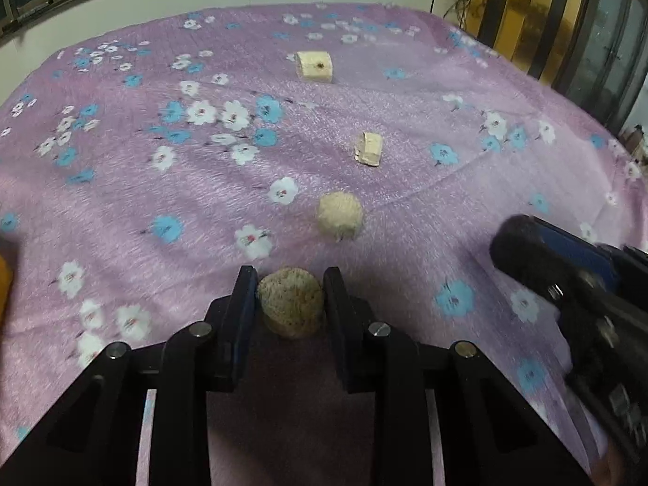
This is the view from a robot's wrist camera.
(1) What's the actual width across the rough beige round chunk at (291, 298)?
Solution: about 2.4 centimetres
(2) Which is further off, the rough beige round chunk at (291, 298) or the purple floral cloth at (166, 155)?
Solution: the purple floral cloth
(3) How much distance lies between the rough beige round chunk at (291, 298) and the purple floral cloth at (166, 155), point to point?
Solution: about 13.0 centimetres
